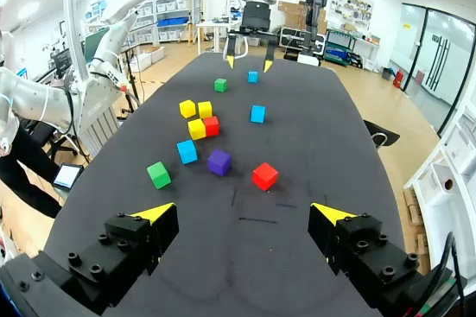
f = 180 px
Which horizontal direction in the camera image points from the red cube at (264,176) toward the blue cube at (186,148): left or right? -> Left
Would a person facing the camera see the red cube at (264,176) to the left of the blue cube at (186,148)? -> Yes
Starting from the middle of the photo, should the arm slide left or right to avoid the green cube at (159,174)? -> Right
